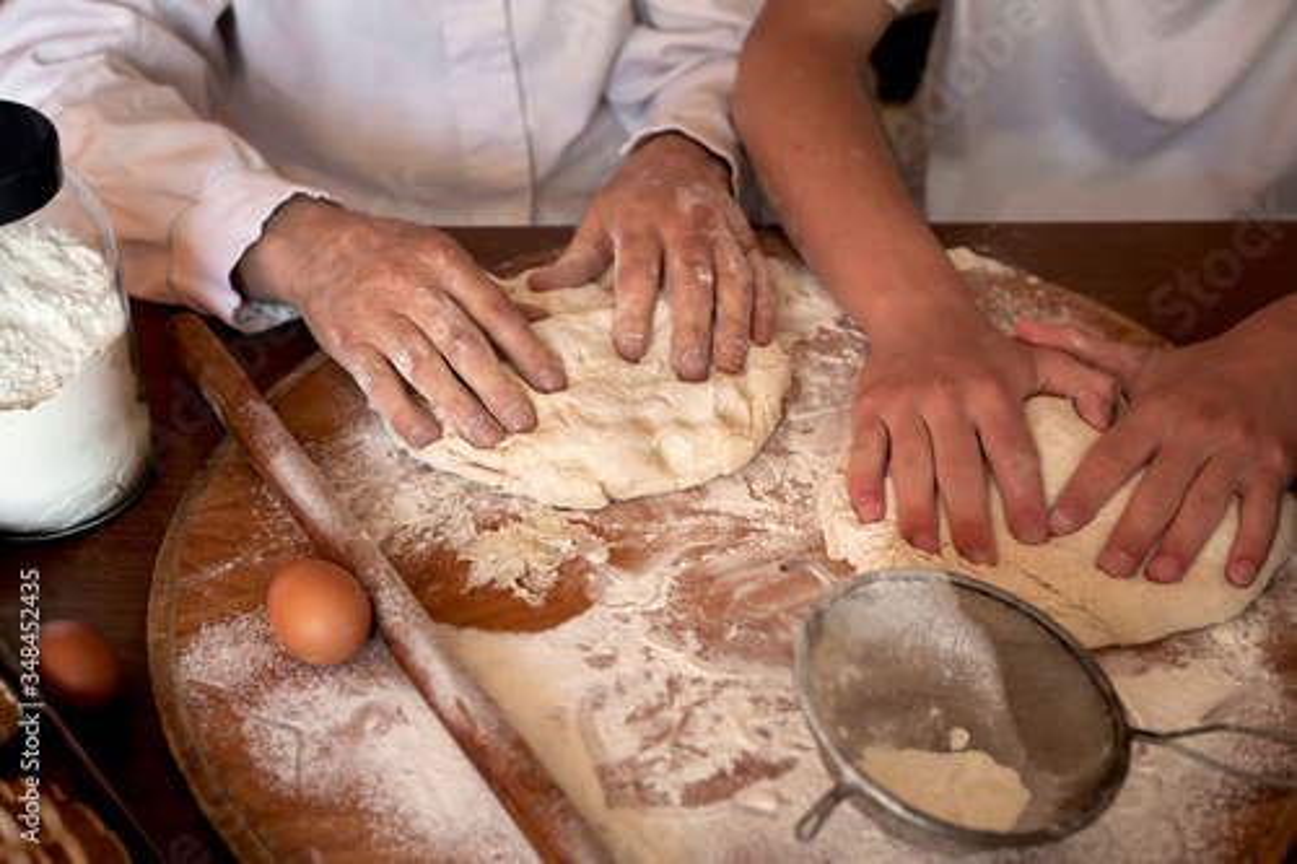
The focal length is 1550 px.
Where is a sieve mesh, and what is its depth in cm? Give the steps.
Location: (966, 686)
Edge pixels: (808, 624), (1124, 769)
Span in the image = √((1124 - 808)² + (769 - 624)²) = 348 px
Real span ≈ 15.8 cm
Depth = focal length · real span / span in the image = 1550 · 15.8 / 348 = 70.4 cm
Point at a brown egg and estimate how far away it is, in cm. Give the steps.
Location: (317, 611)
Edge pixels: (281, 569), (354, 655)
Span in the image = √((354 - 281)² + (655 - 569)²) = 113 px
Real span ≈ 5.3 cm
Depth = focal length · real span / span in the image = 1550 · 5.3 / 113 = 72.7 cm
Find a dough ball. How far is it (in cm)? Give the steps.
Location: (618, 416)
Edge pixels: (395, 437), (784, 390)
Span in the image = √((784 - 395)² + (437 - 390)²) = 392 px
Real span ≈ 21.4 cm
Depth = focal length · real span / span in the image = 1550 · 21.4 / 392 = 84.6 cm
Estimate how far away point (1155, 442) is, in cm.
82.3
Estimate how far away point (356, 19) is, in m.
1.063
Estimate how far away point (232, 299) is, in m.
0.922
